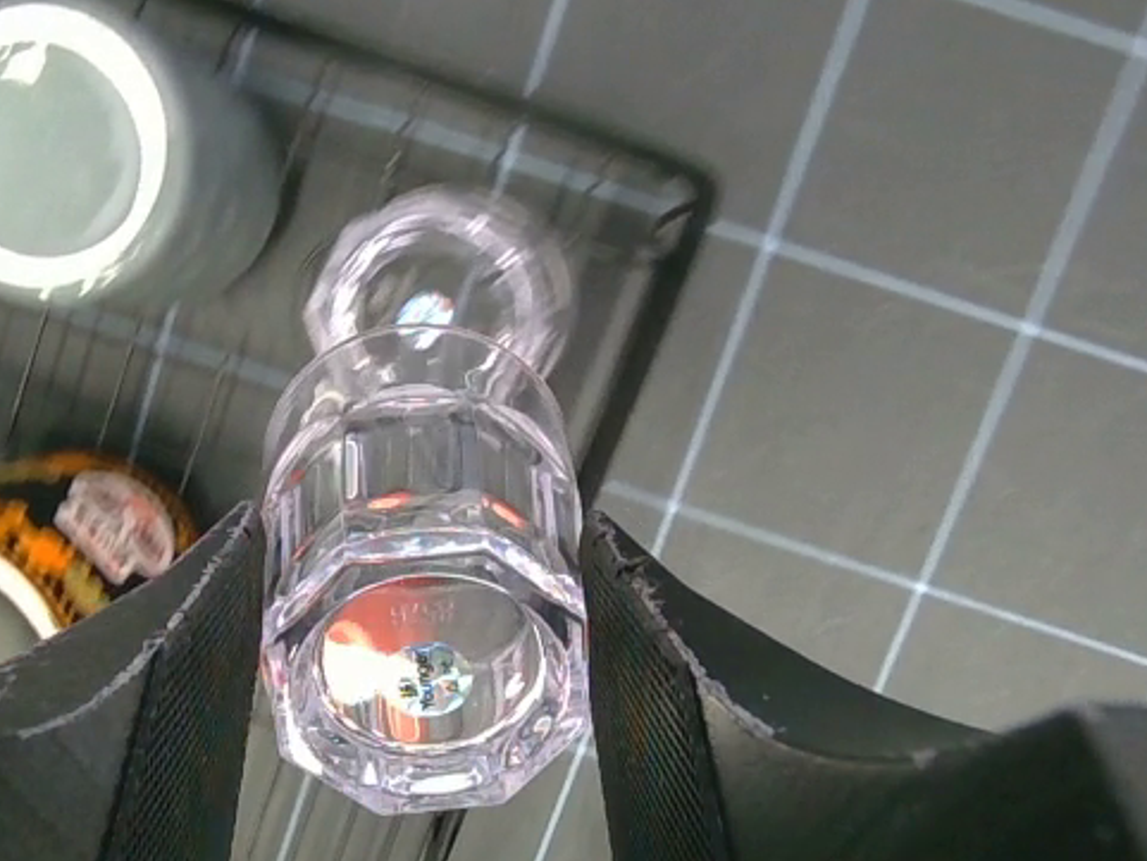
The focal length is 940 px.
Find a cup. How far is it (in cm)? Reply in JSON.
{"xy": [425, 621], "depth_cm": 13.0}
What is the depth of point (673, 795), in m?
0.080
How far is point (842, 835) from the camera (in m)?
0.052
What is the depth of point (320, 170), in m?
0.360
